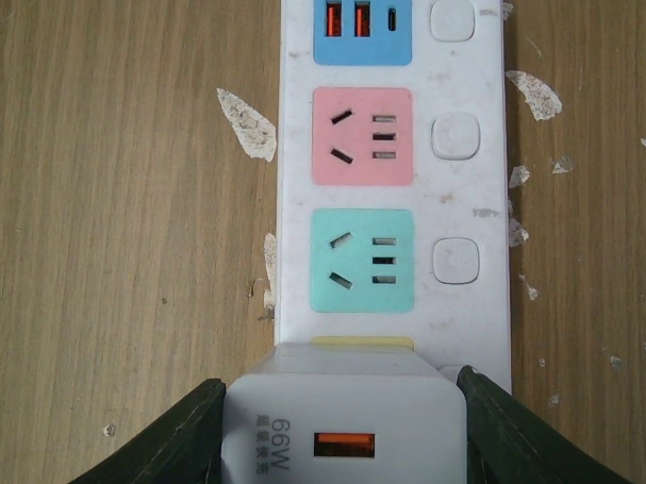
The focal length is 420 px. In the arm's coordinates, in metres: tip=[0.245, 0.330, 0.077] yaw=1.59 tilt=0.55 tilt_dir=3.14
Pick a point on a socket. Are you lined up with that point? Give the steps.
Socket: at (479, 203)
Going straight down, the gripper lands at: (344, 400)
Error right in the image ~ 0.046 m
Error up in the image ~ 0.054 m
Image right, in the arm's axes = (cos(yaw), sin(yaw)) = (cos(1.59), sin(1.59)) = (-0.019, 1.000)
Image up, in the arm's axes = (-sin(yaw), cos(yaw)) = (-1.000, -0.019)
Move = error right * image right + error up * image up = 0.046 * (-0.019, 1.000) + 0.054 * (-1.000, -0.019) = (-0.055, 0.045) m
New position = tip + move = (0.245, 0.330) + (-0.055, 0.045) = (0.190, 0.375) m
Length of the move = sqrt((-0.055)**2 + 0.045**2) = 0.071 m
Lined up (within 0.02 m)? 0.071 >= 0.02, so no
